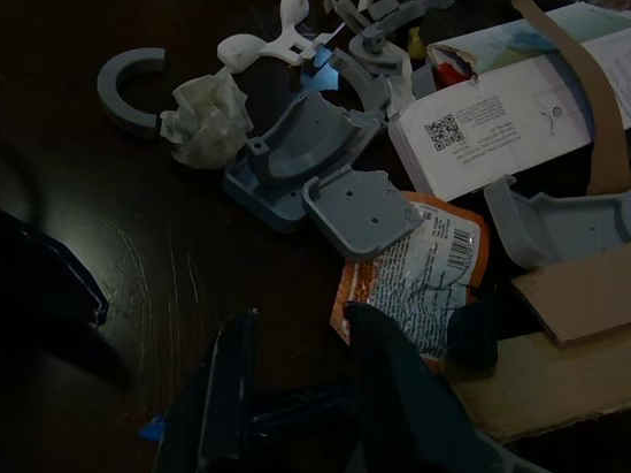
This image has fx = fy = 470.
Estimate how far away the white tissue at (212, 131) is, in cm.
22.7
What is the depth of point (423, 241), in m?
0.21
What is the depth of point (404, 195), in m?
0.22
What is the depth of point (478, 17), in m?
0.31
